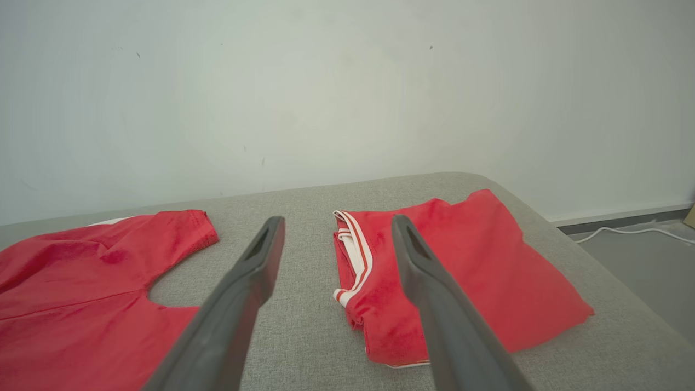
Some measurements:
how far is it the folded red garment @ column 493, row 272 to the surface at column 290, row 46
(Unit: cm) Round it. Approximately 49 centimeters.
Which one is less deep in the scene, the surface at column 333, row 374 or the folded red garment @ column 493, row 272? Closer: the surface at column 333, row 374
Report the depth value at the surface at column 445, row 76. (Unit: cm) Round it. Looks like 55 centimeters.
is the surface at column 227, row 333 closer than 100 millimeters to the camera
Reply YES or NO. YES
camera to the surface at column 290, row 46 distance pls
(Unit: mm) Around 495 millimeters.
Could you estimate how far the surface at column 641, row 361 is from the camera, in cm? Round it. The camera is 20 centimeters from the surface at column 641, row 361.
